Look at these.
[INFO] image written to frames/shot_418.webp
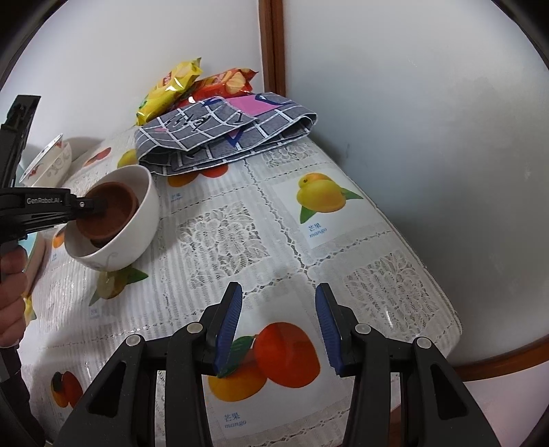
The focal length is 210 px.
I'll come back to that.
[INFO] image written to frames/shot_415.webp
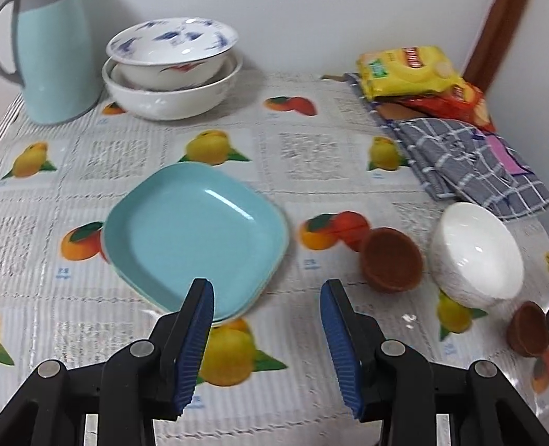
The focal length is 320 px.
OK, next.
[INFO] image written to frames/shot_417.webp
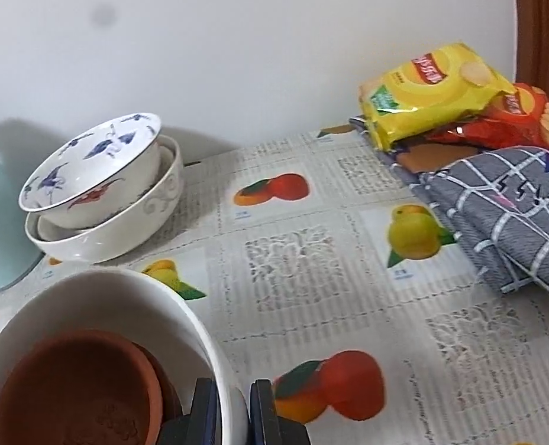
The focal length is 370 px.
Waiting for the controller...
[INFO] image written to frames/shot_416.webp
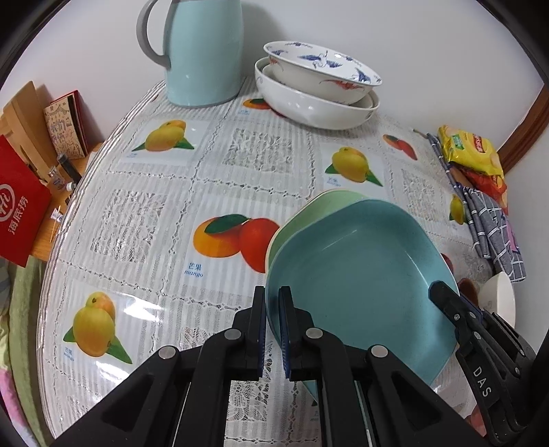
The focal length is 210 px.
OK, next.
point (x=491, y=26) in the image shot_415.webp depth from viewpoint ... 50.1 centimetres
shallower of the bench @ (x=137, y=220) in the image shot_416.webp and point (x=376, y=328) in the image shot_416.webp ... Point (x=376, y=328) in the image shot_416.webp
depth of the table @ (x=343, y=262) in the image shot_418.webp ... 17.2 centimetres
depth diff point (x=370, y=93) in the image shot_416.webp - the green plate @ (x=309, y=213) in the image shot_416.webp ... 8.7 centimetres
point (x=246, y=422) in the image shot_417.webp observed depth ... 8.6 centimetres
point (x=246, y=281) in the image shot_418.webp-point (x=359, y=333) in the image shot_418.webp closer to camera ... Point (x=359, y=333) in the image shot_418.webp
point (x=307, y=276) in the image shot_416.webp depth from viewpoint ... 14.0 centimetres
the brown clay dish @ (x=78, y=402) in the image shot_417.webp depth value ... 11.5 centimetres
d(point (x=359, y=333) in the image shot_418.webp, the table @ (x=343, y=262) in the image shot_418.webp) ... 10.4 centimetres
